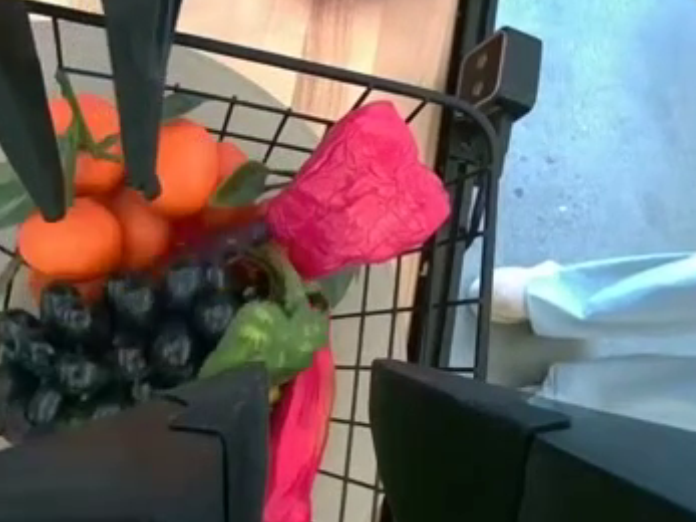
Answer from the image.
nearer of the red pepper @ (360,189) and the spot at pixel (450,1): The red pepper @ (360,189).
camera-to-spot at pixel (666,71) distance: 1.895 m.
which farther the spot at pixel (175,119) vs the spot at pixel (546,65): The spot at pixel (546,65).
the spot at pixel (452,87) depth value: 0.457 m.
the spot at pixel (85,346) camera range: 0.249 m.
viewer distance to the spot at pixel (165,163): 0.272 m.
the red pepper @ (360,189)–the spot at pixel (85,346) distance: 0.128 m.
